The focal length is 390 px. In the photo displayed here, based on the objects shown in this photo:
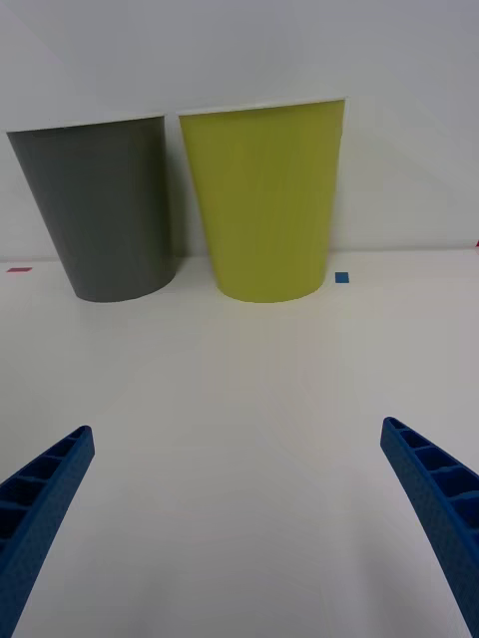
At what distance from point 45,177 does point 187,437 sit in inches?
13.60

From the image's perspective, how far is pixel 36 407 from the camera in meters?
0.363

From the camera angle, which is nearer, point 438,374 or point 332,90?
point 438,374

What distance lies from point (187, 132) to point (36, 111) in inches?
12.02

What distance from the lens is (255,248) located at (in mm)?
472

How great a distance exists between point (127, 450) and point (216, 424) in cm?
7.3

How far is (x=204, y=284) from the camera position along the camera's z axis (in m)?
0.583

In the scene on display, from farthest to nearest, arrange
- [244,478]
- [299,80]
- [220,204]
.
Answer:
[299,80]
[220,204]
[244,478]

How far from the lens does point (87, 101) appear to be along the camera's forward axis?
570 millimetres

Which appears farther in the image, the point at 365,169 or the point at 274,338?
the point at 365,169

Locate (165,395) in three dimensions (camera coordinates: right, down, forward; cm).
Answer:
(-6.8, 7.0, 36.5)

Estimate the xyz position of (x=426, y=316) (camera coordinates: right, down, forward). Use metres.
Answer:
(0.217, -0.004, 0.449)

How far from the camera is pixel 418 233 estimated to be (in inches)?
24.68

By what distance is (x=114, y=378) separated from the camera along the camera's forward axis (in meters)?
0.395

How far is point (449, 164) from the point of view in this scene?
1.864 ft

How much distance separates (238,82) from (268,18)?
81mm

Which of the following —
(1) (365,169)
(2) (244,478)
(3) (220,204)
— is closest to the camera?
(2) (244,478)

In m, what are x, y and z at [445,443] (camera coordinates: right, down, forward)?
(0.154, 0.092, 0.289)

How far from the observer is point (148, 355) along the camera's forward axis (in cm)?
42.7

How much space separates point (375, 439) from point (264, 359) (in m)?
0.139

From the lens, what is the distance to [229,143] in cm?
40.6

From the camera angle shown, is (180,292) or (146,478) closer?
(146,478)

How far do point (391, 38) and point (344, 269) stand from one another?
0.302 m
